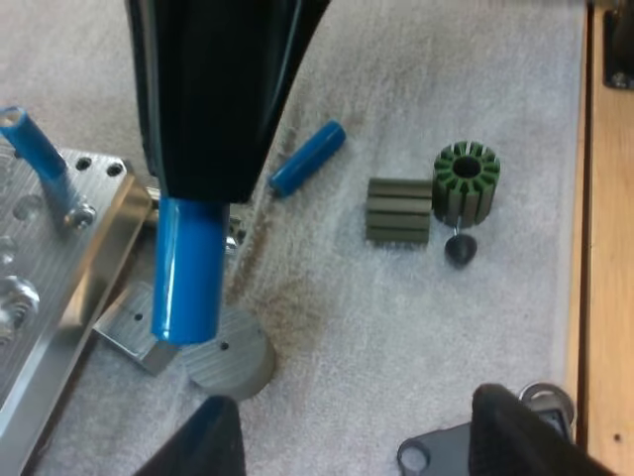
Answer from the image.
What is the depth value of the ribbed block near (398, 210)? In inches, please.
14.5 inches

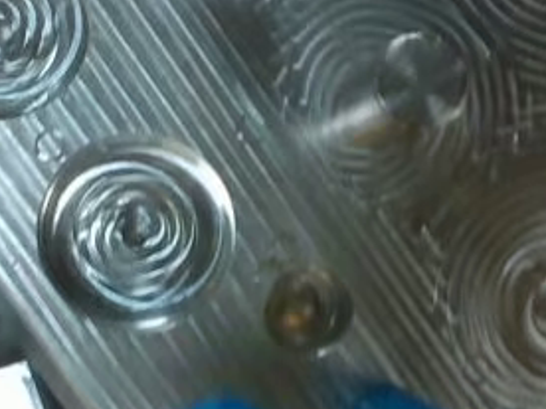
What is the depth value of the point at (454, 80)? In inches, please.
8.4 inches

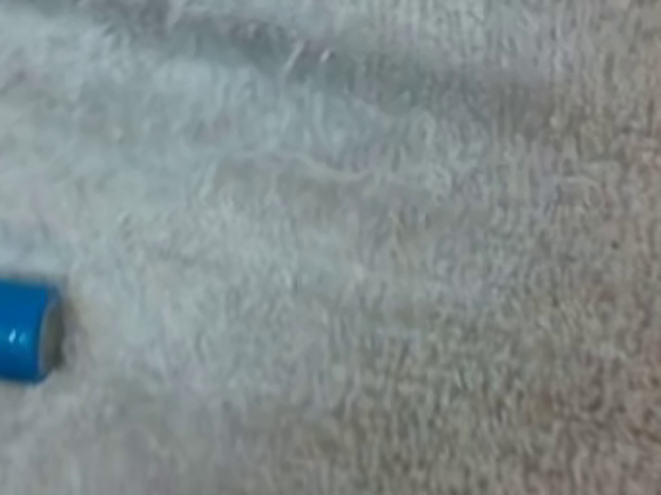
What is the depth value of the point at (155, 126)? In inches, please.
8.5 inches

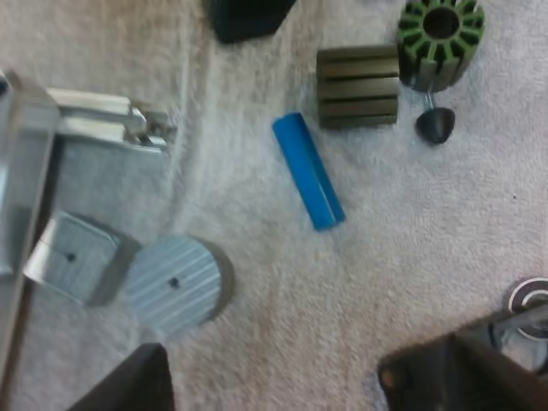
What is the depth value of the point at (207, 52)? In inches, please.
12.1 inches

